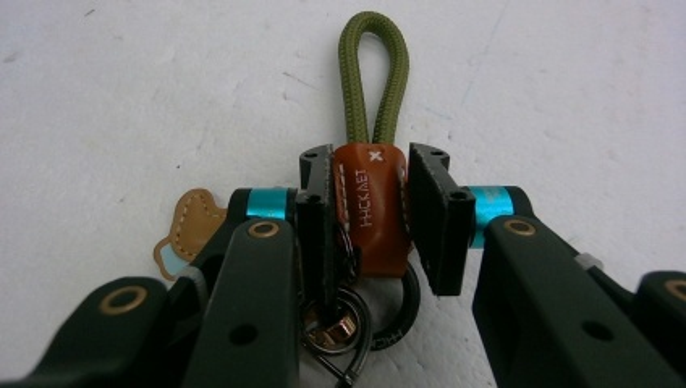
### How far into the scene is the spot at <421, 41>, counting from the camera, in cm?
approximately 14.6 centimetres

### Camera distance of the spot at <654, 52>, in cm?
approximately 15.5 centimetres

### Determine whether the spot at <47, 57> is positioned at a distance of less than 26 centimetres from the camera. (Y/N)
Y

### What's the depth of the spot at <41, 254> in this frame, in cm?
approximately 9.8 centimetres

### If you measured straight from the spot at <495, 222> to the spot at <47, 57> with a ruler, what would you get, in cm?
approximately 15.9 centimetres

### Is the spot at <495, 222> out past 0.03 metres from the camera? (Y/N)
Y

